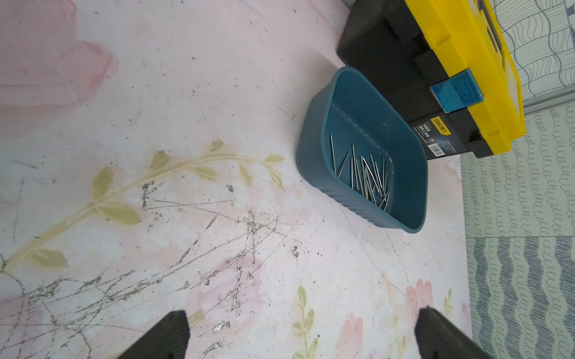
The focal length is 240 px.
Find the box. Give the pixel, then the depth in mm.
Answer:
(312, 155), 287 mm

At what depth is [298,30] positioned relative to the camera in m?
0.38

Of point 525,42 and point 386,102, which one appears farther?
point 525,42

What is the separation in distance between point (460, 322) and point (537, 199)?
365mm

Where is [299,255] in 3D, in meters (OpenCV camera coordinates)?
(0.016, 0.091, 0.307)

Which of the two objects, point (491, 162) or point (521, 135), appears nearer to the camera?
point (521, 135)

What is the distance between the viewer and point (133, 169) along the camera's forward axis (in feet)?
0.73

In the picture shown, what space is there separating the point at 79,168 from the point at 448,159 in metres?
0.75

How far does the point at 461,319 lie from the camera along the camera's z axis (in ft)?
1.78

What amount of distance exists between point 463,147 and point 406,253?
235mm

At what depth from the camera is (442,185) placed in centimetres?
59.5

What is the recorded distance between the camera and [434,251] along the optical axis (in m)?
0.52

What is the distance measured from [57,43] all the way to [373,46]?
0.37 metres

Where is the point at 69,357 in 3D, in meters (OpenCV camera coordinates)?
(-0.154, 0.118, 0.179)

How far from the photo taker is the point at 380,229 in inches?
16.38

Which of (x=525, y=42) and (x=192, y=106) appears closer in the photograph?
(x=192, y=106)

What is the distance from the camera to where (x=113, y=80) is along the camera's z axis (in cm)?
22.6

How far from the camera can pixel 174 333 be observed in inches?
3.49
